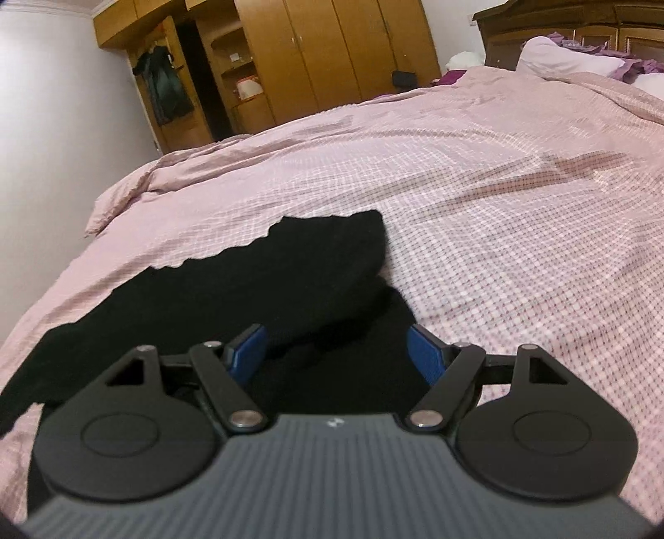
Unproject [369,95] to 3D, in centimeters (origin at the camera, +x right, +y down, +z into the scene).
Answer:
(30.1, -152.4, 254.6)

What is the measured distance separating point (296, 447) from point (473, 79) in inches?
58.18

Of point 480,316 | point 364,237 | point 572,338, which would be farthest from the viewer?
point 364,237

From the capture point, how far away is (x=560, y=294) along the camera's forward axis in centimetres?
19.7

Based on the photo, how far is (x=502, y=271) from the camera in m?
0.242

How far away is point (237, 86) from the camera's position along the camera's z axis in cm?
255.5

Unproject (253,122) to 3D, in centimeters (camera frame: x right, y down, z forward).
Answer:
(-80.7, -135.1, 271.2)

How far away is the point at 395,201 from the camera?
1.325ft

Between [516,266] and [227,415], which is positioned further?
[516,266]

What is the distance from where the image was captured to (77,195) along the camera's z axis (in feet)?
5.669

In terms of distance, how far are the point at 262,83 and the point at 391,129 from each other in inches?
89.38

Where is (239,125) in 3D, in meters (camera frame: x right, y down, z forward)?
(-1.012, -1.420, 2.900)

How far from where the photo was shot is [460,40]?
189.0 cm

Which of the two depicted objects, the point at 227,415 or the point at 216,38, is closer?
the point at 227,415

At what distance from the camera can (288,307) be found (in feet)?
0.907

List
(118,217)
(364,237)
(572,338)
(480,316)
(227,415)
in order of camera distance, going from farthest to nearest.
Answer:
(118,217)
(364,237)
(480,316)
(572,338)
(227,415)

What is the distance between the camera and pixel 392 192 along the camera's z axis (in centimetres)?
42.0

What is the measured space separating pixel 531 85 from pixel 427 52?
2078 mm

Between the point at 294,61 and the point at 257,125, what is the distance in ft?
2.370

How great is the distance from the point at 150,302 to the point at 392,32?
2965mm

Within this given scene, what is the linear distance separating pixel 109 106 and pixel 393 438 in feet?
11.406

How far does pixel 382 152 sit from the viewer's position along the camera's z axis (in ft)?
1.951

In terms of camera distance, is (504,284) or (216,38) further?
(216,38)
